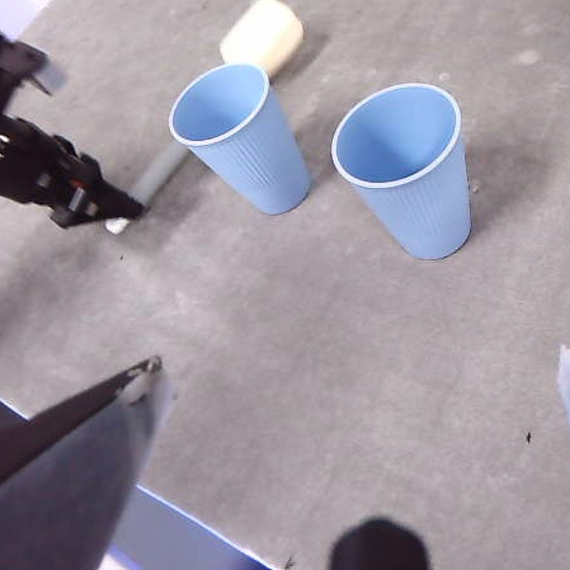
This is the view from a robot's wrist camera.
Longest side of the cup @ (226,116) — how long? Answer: It's 12.1 cm long.
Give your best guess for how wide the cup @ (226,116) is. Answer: 7.0 cm or so.
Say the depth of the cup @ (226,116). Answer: The camera is 46.9 cm from the cup @ (226,116).
